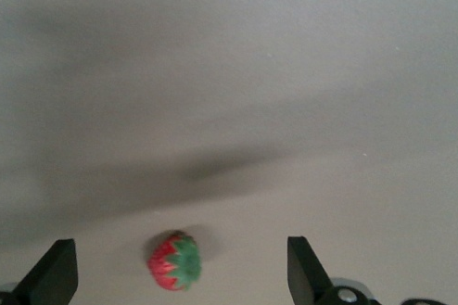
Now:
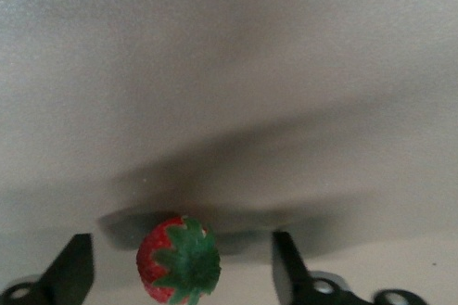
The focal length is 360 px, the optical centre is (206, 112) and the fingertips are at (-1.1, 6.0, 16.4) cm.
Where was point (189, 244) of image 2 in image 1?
[187, 251]
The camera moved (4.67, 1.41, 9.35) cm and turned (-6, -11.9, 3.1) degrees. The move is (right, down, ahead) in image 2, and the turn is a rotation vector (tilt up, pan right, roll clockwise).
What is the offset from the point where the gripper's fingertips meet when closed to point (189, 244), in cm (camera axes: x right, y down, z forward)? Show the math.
In image 1: (187, 251)
Lens distortion: small
Corrected for the turn = (187, 251) rotated by (6, 11.9, -3.1) degrees = (268, 209)
Parallax in x = 268 - 189 = 79 px
Pixels from centre = 268 - 206 = 62 px
Depth = (focal length * move right - pixels from centre * move ahead) / parallax = (360 * 4.67 - 62 * 9.35) / 79 = (1681.2 - 579.7) / 79 = 1101.5 / 79 = 13.9 cm
Right of the camera = (x - centre x) * depth / focal length = (189 - 206) * 13.9 / 360 = -0.7 cm
Down from the camera = (y - centre y) * depth / focal length = (244 - 112) * 13.9 / 360 = 5.1 cm
Offset = (right, down, depth) - fingertips = (-0.7, 5.1, 13.9) - (-1.1, 6.0, 16.4) = (0.4, -0.9, -2.5) cm
Between the fingers? maybe
